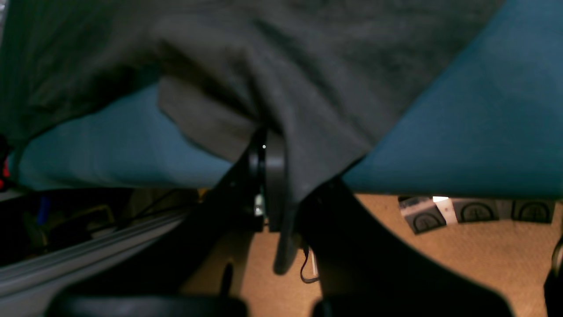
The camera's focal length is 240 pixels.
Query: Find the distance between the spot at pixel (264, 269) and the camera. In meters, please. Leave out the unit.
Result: 1.11
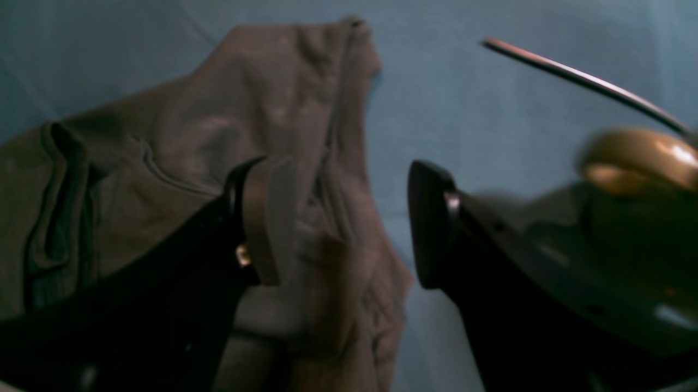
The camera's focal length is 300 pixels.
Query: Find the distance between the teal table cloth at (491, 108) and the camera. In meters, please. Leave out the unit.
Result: 0.19
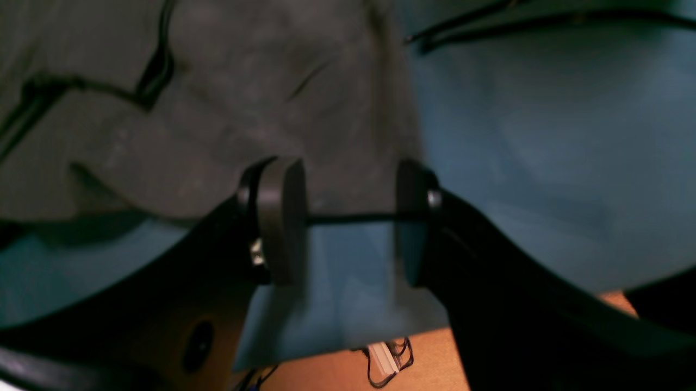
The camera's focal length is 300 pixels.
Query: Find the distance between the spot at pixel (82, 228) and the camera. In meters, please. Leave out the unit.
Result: 0.17
